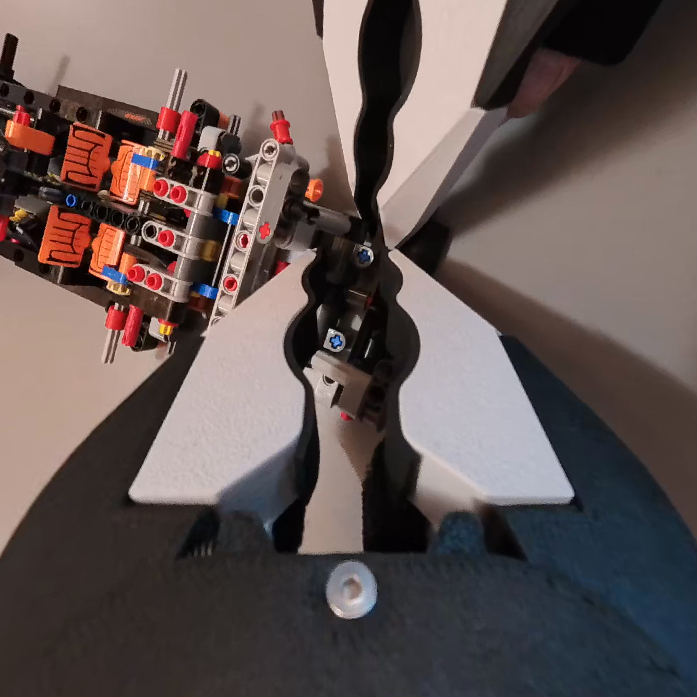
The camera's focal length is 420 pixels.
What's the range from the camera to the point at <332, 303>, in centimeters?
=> approx. 15 cm
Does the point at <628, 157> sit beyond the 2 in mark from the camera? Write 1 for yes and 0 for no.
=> 1
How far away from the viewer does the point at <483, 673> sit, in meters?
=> approx. 0.05 m
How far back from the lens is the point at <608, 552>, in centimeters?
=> approx. 6 cm
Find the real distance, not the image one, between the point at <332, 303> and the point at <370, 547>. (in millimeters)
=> approx. 92 mm
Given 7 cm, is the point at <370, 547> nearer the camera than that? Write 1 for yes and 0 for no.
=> 0
